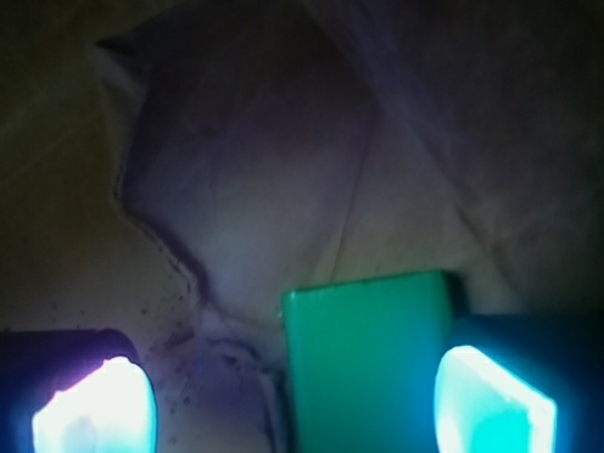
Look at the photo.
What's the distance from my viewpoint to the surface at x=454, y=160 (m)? 0.091 meters, roughly.
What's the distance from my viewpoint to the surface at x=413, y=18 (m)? 0.089 meters, roughly.
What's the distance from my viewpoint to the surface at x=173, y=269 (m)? 0.101 meters, roughly.
